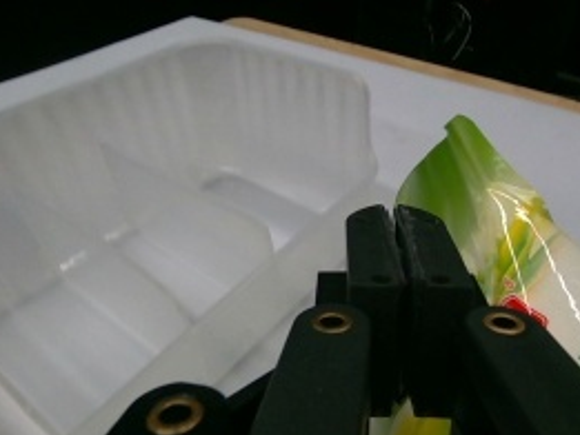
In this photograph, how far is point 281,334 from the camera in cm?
23.7

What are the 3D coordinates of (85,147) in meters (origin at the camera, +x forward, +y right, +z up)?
(0.269, -0.106, 0.037)

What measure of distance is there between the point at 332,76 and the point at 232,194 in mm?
113

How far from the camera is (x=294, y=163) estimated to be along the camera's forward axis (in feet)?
1.00

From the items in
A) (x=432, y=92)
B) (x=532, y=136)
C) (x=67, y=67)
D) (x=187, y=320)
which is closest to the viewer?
(x=187, y=320)

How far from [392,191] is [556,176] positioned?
11.8 centimetres

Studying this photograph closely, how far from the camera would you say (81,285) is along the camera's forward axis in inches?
10.87

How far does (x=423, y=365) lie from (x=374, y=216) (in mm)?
39

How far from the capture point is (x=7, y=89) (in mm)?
482

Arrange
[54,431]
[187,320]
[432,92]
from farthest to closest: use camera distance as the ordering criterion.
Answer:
1. [432,92]
2. [187,320]
3. [54,431]

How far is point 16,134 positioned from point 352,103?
16.2 cm

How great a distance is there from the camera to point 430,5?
1535 millimetres

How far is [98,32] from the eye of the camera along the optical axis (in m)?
1.19

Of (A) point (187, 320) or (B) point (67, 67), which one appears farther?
(B) point (67, 67)

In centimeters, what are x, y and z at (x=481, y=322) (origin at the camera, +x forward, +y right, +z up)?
(6.8, 2.8, -1.6)

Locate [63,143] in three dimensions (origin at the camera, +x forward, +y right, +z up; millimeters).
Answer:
(260, -113, 38)

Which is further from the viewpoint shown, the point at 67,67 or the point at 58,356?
the point at 67,67

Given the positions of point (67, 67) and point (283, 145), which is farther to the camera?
point (67, 67)

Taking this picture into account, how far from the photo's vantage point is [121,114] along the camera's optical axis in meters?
0.28

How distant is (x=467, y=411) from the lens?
70mm

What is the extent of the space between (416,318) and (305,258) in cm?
14.6

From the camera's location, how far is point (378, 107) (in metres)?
0.41

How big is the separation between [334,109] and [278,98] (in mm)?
41
